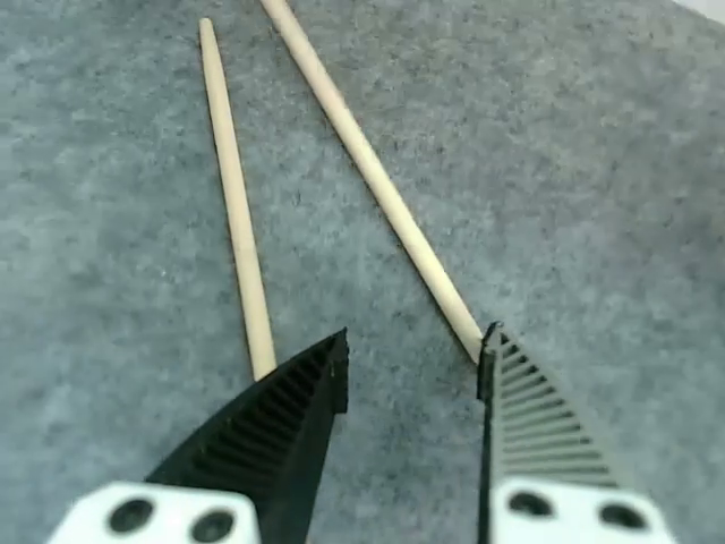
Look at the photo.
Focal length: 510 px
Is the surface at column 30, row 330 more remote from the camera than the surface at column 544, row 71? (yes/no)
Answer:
No
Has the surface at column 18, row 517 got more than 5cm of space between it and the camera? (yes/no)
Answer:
Yes
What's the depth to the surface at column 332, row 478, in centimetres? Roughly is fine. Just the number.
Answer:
11
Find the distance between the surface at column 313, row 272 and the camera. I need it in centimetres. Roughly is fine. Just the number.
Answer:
13
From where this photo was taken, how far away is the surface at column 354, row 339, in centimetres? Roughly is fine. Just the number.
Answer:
12
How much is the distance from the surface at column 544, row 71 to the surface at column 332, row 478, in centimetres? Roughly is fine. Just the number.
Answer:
13
